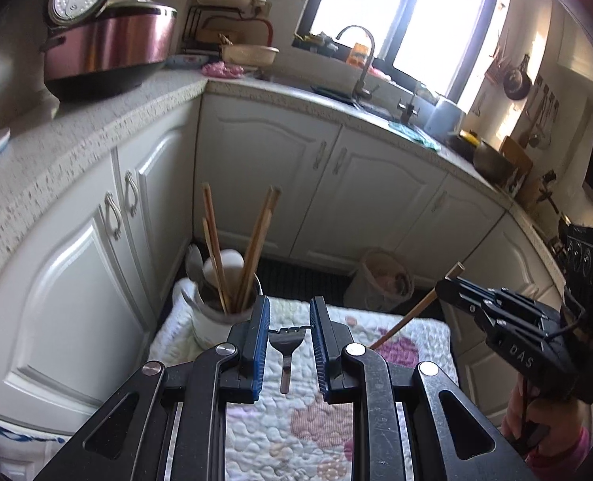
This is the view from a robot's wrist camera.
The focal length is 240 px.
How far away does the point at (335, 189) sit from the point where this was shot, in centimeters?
87.3
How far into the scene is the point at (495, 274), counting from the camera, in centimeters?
90.2
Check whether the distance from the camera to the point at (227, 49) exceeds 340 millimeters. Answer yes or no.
Yes
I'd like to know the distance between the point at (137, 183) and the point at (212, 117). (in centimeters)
37.8
